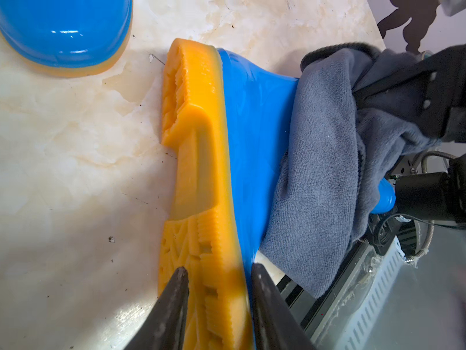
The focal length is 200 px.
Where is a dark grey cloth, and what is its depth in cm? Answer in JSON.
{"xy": [348, 143], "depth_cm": 16.0}
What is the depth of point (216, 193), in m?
0.10
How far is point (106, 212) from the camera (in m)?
0.14
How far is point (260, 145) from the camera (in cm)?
15.7
